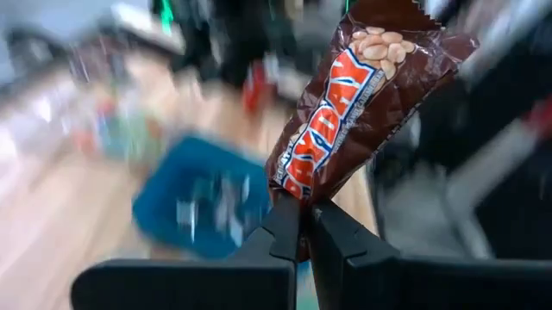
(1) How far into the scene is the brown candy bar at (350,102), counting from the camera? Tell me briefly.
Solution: In this image, the depth of the brown candy bar at (350,102) is roughly 89mm.
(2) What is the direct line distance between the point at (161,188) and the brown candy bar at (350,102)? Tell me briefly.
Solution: The point at (161,188) and the brown candy bar at (350,102) are 416mm apart.
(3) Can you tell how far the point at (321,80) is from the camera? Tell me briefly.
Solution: From the viewpoint of this photo, the point at (321,80) is 96mm away.
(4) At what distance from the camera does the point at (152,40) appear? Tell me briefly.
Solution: The camera is separated from the point at (152,40) by 742mm.
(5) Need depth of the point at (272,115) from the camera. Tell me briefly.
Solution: The camera sees the point at (272,115) at a depth of 743mm.
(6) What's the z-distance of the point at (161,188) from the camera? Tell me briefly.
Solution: Seen from the camera, the point at (161,188) lies at a depth of 444mm.
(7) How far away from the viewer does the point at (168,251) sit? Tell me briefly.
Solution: Looking through the camera, the point at (168,251) is about 399mm away.
